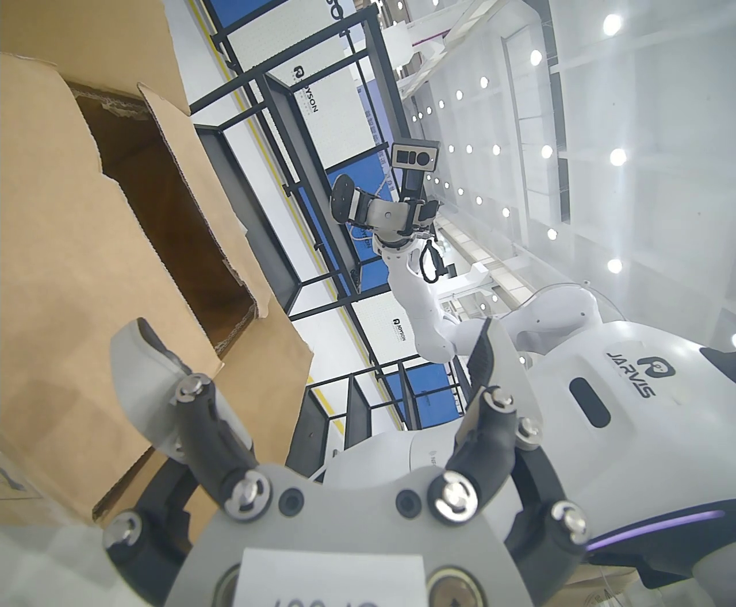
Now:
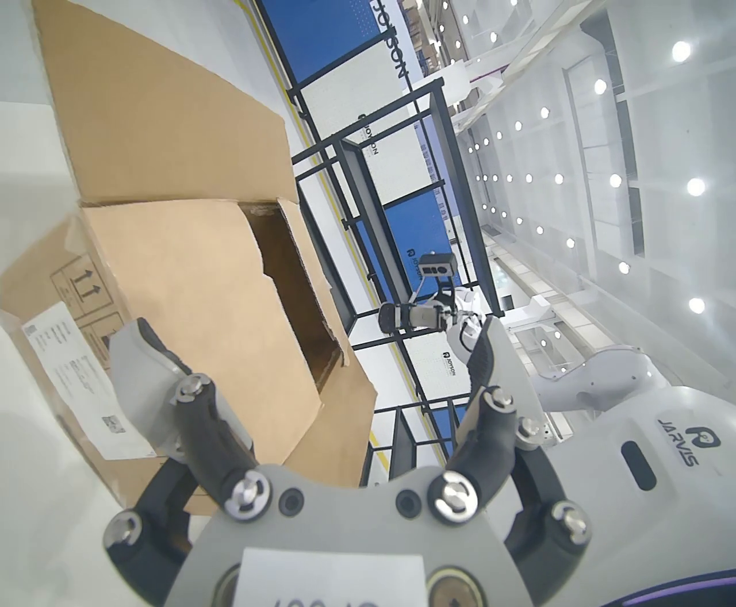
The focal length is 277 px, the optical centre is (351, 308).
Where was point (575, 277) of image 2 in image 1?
[510, 244]
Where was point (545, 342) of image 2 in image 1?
[484, 305]
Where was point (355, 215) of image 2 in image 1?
[296, 179]
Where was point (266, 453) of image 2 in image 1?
[113, 428]
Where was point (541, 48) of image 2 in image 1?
[482, 14]
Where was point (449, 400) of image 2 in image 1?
[400, 362]
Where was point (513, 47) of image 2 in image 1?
[454, 12]
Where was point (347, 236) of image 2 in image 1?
[289, 203]
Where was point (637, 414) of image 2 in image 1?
[584, 350]
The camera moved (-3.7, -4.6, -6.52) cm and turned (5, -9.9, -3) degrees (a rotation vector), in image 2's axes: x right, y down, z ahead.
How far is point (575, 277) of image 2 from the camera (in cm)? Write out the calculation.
Same point in image 1: (510, 244)
Lens distortion: too large to triangulate
Depth ≈ 484.0 cm
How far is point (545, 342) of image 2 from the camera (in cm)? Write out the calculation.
Same point in image 1: (484, 305)
Lens distortion: small
Without the rotation = (484, 305) rotated by (-5, 9.9, 3) degrees = (549, 339)
Disparity in x = 549 - 545 = 4 px, too small to triangulate
Depth ≈ 488.1 cm
